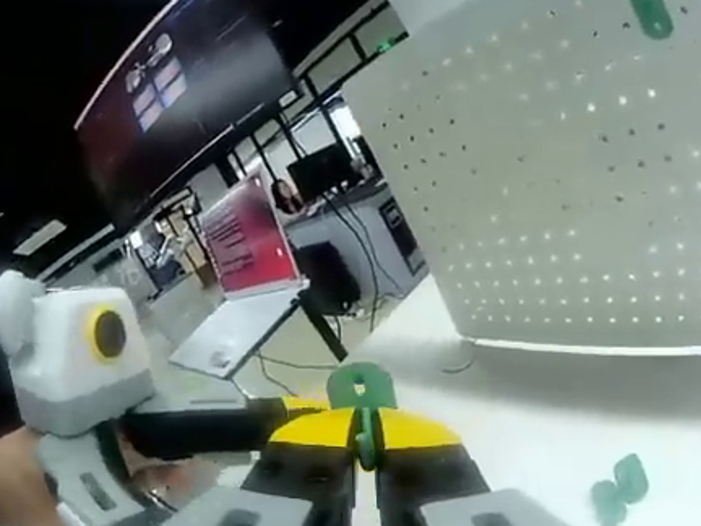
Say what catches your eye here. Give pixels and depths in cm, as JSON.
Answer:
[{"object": "small green hook", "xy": [361, 387], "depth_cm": 13.1}, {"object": "pegboard", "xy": [633, 174], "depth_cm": 19.2}]

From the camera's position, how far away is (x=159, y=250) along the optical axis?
4353 mm

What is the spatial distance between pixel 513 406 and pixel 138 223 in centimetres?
83.7

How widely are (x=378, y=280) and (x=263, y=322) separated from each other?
2.057m

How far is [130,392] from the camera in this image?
13.9 cm

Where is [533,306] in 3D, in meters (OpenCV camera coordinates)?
(0.200, 0.049, 0.337)

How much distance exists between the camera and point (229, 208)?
29.34 inches

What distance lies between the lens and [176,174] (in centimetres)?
62.0

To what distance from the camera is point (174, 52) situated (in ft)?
1.671

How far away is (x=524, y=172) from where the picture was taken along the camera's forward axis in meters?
0.265

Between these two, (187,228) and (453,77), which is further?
(187,228)

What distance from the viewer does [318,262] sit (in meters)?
2.677

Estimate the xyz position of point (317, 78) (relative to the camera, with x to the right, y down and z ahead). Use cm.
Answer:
(-46.8, -249.7, 417.4)

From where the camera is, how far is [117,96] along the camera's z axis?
22.87 inches

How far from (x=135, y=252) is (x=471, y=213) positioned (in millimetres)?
5801

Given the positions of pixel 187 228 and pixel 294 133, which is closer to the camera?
pixel 187 228

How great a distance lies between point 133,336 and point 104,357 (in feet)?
0.076

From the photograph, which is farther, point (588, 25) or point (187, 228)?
point (187, 228)
